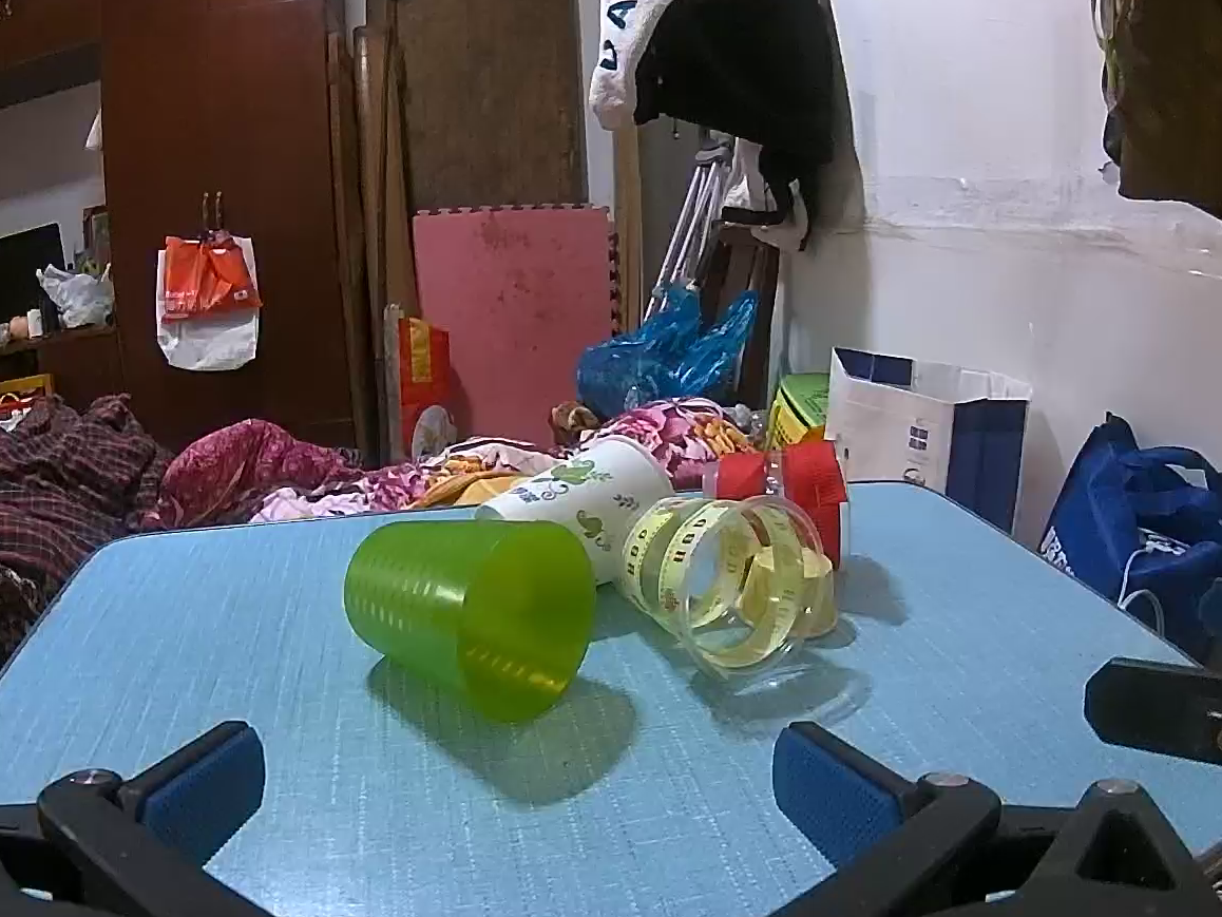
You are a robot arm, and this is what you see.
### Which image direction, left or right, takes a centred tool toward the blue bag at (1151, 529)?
right

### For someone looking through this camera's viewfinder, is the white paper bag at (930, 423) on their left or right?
right

